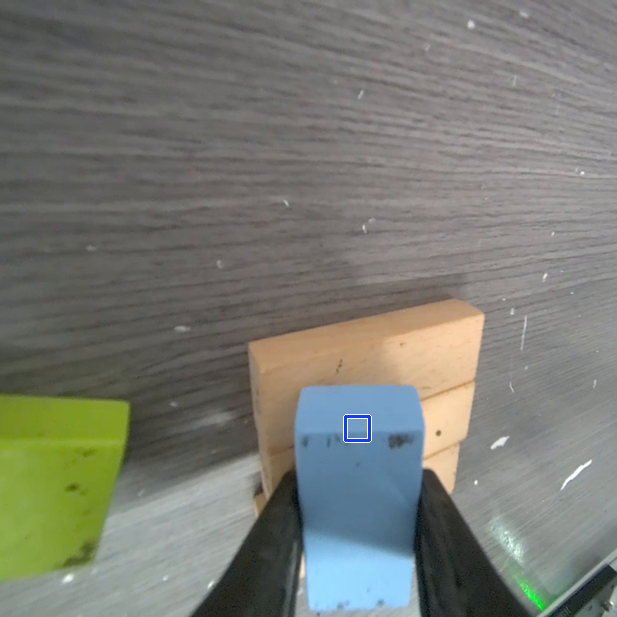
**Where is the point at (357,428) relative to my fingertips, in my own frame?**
To get to the point at (357,428): 0.1 centimetres to the right, 3.1 centimetres up and 0.8 centimetres back.

